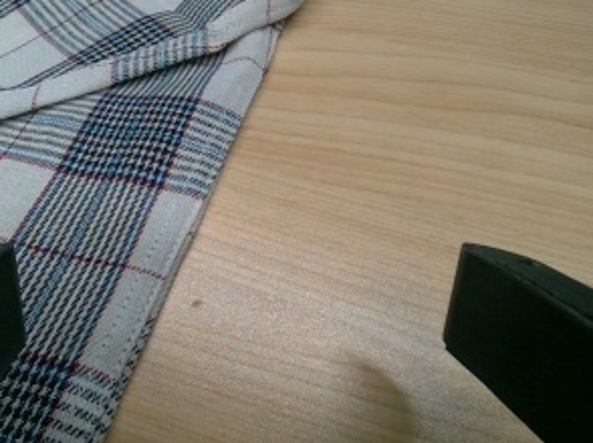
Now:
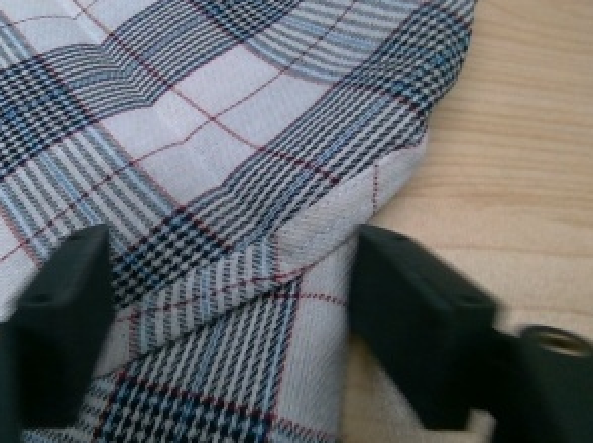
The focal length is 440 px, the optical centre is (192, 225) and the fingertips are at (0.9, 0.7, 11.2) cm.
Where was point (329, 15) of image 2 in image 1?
out of view
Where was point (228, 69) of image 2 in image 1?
out of view
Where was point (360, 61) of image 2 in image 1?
out of view
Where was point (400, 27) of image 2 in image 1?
out of view
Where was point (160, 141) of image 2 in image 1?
out of view
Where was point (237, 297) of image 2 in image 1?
[181, 54]
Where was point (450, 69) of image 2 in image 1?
out of view
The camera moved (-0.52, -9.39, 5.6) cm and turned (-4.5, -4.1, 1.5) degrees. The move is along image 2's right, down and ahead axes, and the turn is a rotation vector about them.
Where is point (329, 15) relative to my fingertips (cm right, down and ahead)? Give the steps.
Same point in image 1: out of view, so can't triangulate
Estimated depth ≈ 14.3 cm
Right of the camera = (x - centre x) · depth / focal length = (329 - 192) · 14.3 / 440 = 4.5 cm
Down from the camera = (y - centre y) · depth / focal length = (15 - 225) · 14.3 / 440 = -6.8 cm
Offset = (right, down, depth) - fingertips = (4.5, -6.8, 14.3) - (0.9, 0.7, 11.2) = (3.6, -7.5, 3.1) cm
Between the fingers? no
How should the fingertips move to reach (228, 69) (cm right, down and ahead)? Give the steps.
Same point in image 1: out of view, so can't triangulate
Estimated depth ≈ 14.2 cm
Right of the camera = (x - centre x) · depth / focal length = (228 - 192) · 14.2 / 440 = 1.2 cm
Down from the camera = (y - centre y) · depth / focal length = (69 - 225) · 14.2 / 440 = -5.0 cm
Offset = (right, down, depth) - fingertips = (1.2, -5.0, 14.2) - (0.9, 0.7, 11.2) = (0.3, -5.7, 3.0) cm
Between the fingers? no
